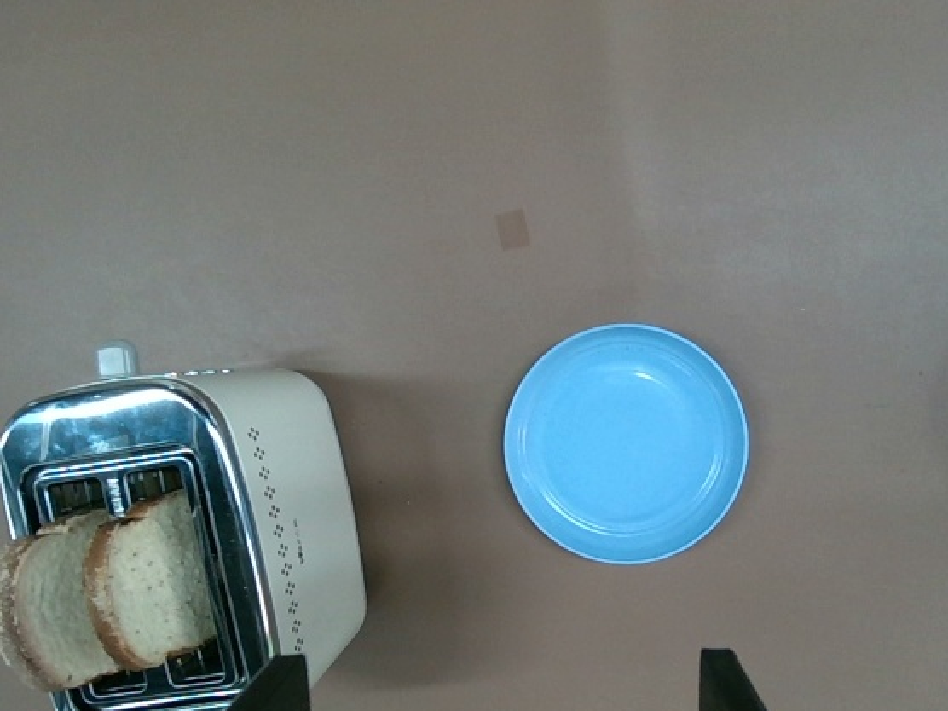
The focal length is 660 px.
In this photo, the way the bread slice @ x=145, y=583 must go, left or right, to reach the blue plate @ x=626, y=421 is right.
In image terms, the vertical direction the blue plate @ x=626, y=421 must move to reach the bread slice is down.
To reach the toaster, the blue plate @ x=626, y=421 would have to move horizontally in the image, toward the left.
Considering only the image's vertical axis, the way the bread slice lies from the toaster is down.
